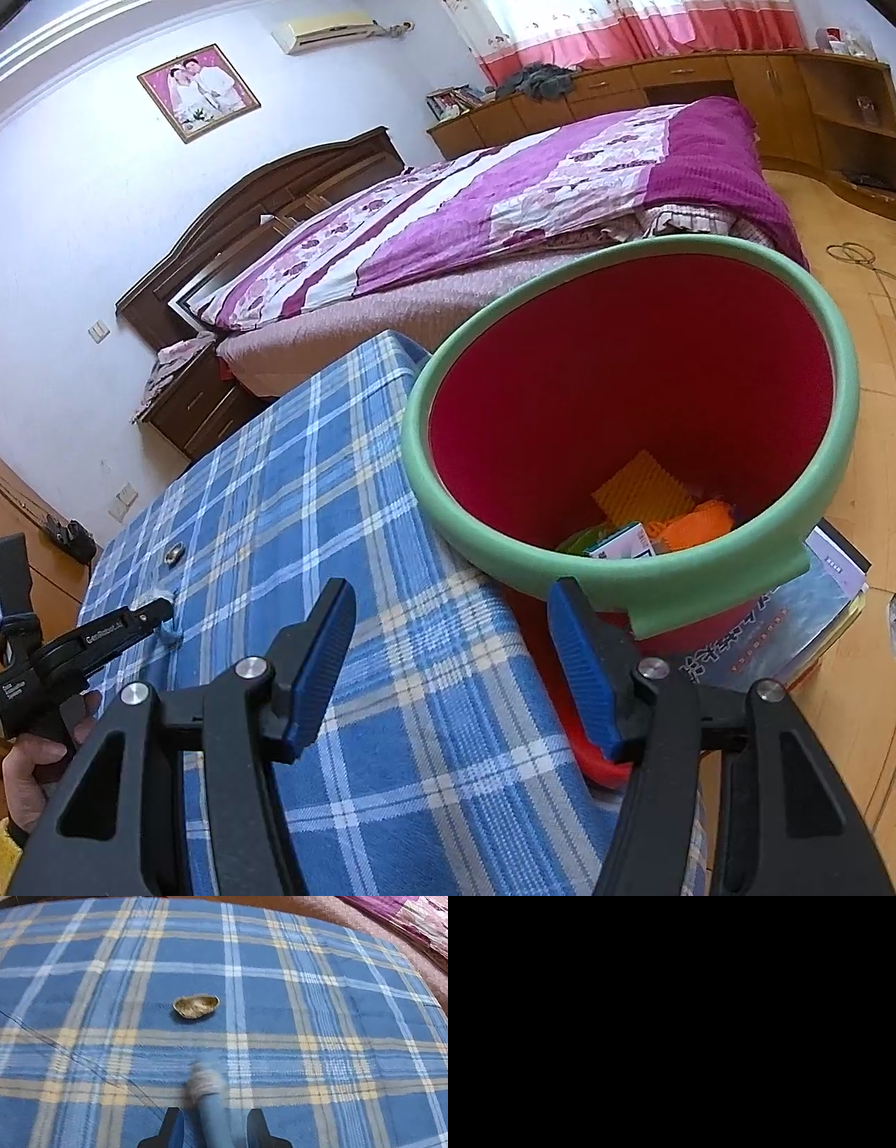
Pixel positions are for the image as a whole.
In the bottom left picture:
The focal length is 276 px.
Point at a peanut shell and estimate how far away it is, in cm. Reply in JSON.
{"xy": [195, 1006], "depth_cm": 17.4}
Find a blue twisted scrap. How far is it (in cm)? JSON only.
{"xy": [220, 1130], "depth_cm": 12.3}
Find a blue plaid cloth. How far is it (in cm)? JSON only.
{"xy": [65, 965], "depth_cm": 18.9}
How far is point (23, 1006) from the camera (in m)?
0.160
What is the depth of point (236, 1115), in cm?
14.0
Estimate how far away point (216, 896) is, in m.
0.853
